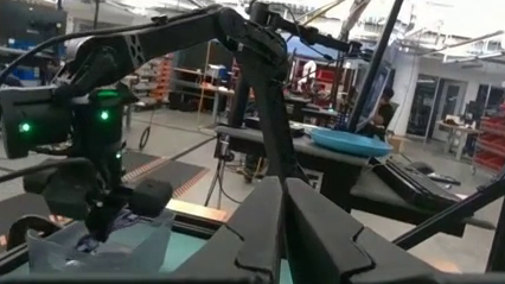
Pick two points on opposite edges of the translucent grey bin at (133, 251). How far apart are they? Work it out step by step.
Actual size ≈ 21.1 cm
Edge pixels: (28, 258), (168, 240)
Size in pixels = √((168 − 28)² + (258 − 240)²) = 141 px
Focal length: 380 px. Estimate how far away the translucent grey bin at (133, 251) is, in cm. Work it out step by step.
Distance = focal length × actual size ÷ size in pixels = 380 × 21.1 ÷ 141 = 56.9 cm
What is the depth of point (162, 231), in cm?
63.3
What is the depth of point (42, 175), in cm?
48.3
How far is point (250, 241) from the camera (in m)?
0.068
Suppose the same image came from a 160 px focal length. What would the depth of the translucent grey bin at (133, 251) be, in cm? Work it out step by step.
Distance = focal length × actual size ÷ size in pixels = 160 × 21.1 ÷ 141 = 23.9 cm
